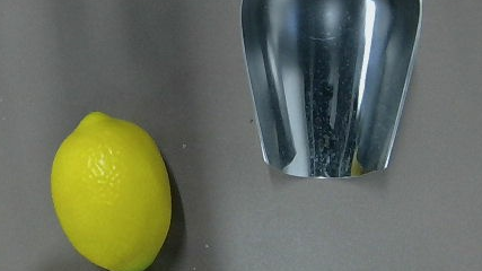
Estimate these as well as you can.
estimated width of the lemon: 70 millimeters.
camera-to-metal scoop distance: 289 millimeters.
